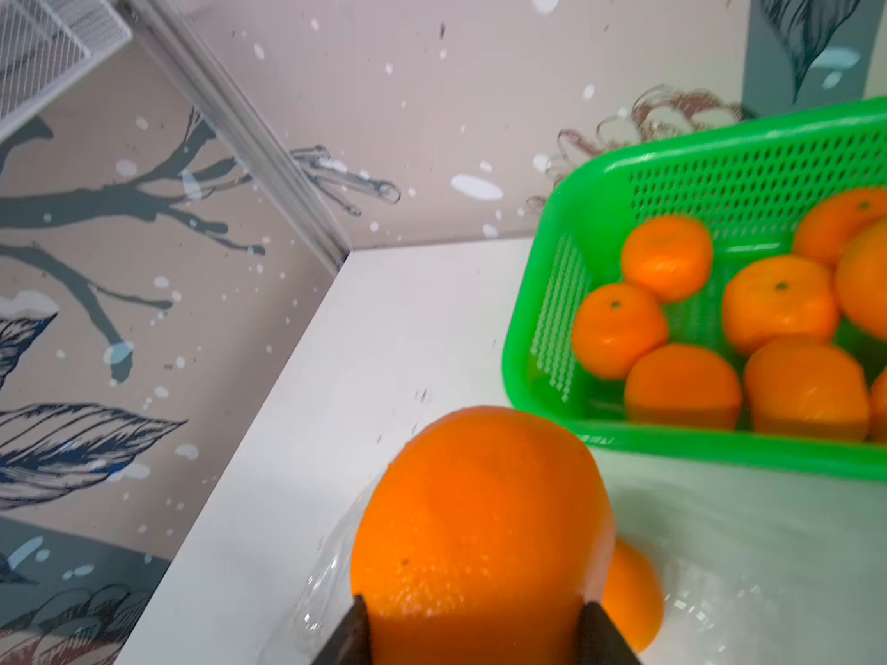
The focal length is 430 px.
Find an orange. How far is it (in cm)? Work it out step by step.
Pixel: (477, 505)
Endpoints: (354, 547), (579, 609)
Size in the image = √((579 - 354)² + (609 - 547)²) = 233 px
Physical size ≈ 4.9 cm
Distance from the camera = focal length × physical size / size in the image = 430 × 4.9 / 233 = 9.0 cm
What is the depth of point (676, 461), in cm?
32.3
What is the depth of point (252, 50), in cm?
48.2
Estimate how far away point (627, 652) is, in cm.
7.7
